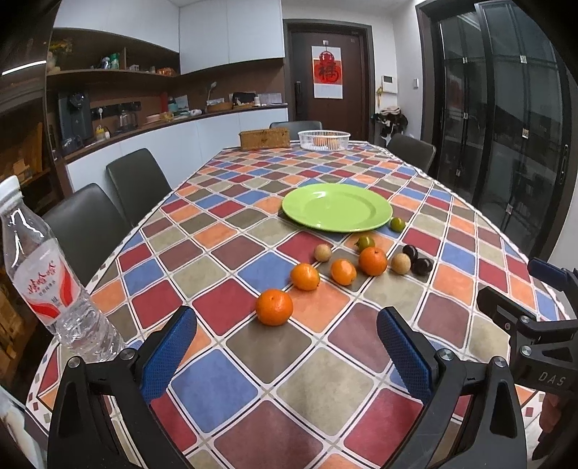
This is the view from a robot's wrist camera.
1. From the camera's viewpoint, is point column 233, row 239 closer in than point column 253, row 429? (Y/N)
N.
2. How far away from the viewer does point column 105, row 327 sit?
Approximately 16.0 cm.
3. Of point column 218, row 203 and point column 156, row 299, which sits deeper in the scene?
Point column 218, row 203.
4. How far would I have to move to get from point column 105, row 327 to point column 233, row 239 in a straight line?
Approximately 25.3 cm.
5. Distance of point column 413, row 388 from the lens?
Approximately 6.1 cm.
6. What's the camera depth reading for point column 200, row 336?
Approximately 21.8 cm.
